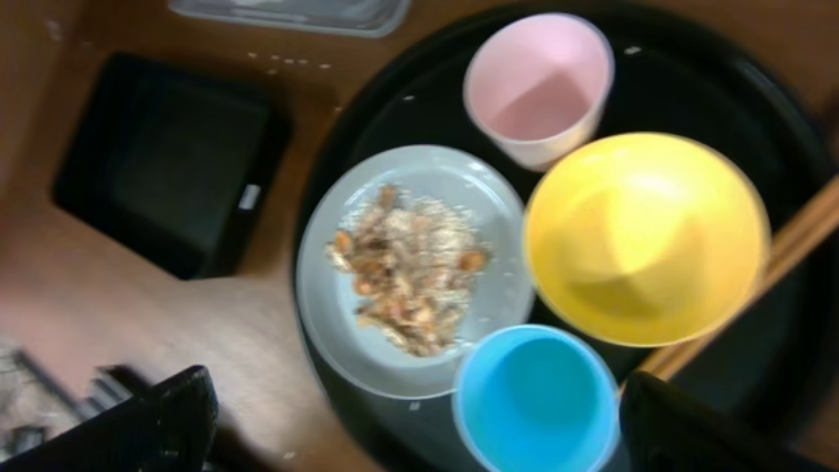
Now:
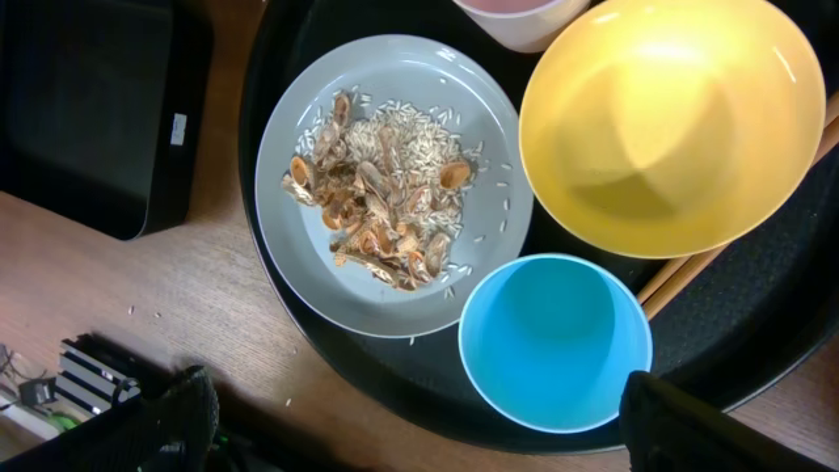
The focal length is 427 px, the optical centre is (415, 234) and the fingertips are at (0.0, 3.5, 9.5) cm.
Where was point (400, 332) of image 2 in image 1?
[405, 394]
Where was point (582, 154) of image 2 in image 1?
[579, 256]
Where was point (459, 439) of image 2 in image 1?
out of view
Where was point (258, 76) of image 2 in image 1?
[322, 164]
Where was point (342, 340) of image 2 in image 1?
[352, 398]
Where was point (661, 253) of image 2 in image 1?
[641, 342]
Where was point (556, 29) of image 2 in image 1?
[558, 156]
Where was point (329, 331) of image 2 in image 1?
[342, 387]
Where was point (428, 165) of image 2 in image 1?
[448, 251]
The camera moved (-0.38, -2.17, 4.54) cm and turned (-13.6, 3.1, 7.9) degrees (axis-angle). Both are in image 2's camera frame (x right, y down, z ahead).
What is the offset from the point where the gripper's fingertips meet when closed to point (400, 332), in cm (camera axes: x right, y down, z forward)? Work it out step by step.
Same point in image 1: (405, 394)
Lens distortion: small
With the camera's turn undone = (405, 394) rotated by (13.6, -3.1, -7.9) degrees = (397, 288)
Shift in y = 288 - 332 = -44 px
Pixels from centre = 288 - 234 = 54 px
Depth = (focal length × move down - pixels from centre × move ahead) / shift = (427 × (-2.17) - 54 × 4.54) / (-44) = (-926.59 - 245.16) / (-44) = -1171.75 / (-44) = 26.6 cm
Right of the camera = (x - centre x) × depth / focal length = (400 - 415) × 26.6 / 427 = -0.9 cm
Down from the camera = (y - centre y) × depth / focal length = (332 - 234) × 26.6 / 427 = 6.1 cm
Offset = (right, down, depth) - fingertips = (-0.9, 6.1, 26.6) - (0.0, 3.5, 9.5) = (-0.9, 2.6, 17.1) cm
Between the fingers? no
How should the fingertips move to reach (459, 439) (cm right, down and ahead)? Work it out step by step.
Same point in image 1: out of view, so can't triangulate
Depth by eye ≈ 27.6 cm
Right of the camera = (x - centre x) × depth / focal length = (459 - 415) × 27.6 / 427 = 2.8 cm
Down from the camera = (y - centre y) × depth / focal length = (439 - 234) × 27.6 / 427 = 13.3 cm
Offset = (right, down, depth) - fingertips = (2.8, 13.3, 27.6) - (0.0, 3.5, 9.5) = (2.8, 9.8, 18.1) cm
Between the fingers? no
